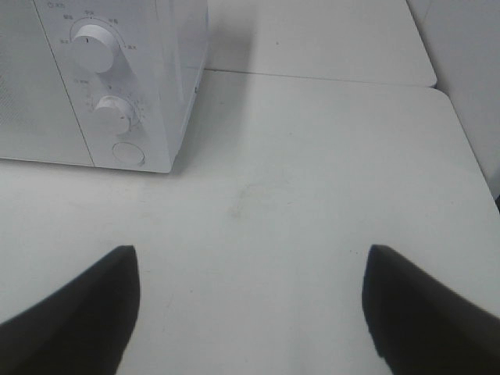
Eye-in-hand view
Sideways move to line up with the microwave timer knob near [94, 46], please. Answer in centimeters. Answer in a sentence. The sideways correction needed to align the end effector with the microwave timer knob near [94, 46] is 12.3 centimeters to the left.
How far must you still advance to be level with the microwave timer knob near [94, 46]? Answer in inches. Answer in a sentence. Looking down the gripper's axis, the fingertips are behind the microwave timer knob near [94, 46] by 9.5 inches.
